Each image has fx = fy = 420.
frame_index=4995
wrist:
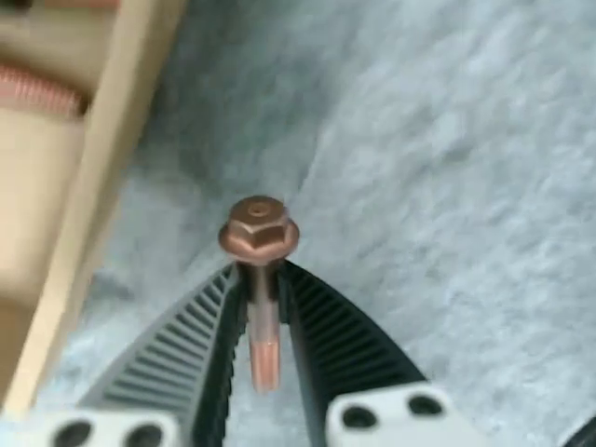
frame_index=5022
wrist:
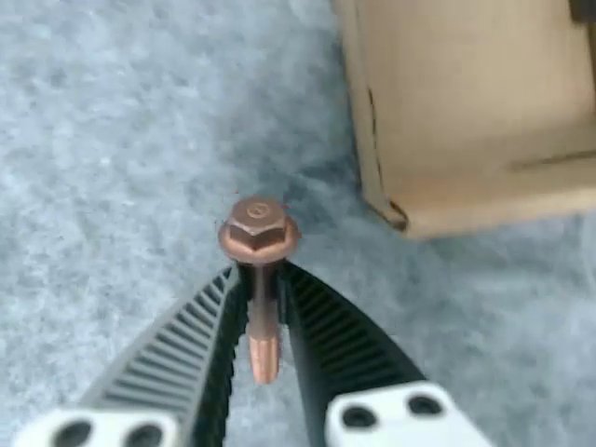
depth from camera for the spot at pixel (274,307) ~0.119 meters
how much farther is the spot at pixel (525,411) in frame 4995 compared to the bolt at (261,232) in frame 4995 ~0.078 meters
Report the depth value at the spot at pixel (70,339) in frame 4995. ~0.163 meters
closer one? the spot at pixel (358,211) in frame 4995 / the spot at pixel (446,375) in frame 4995 the spot at pixel (358,211) in frame 4995
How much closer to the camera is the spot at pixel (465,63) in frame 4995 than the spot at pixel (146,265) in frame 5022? 0.033 meters
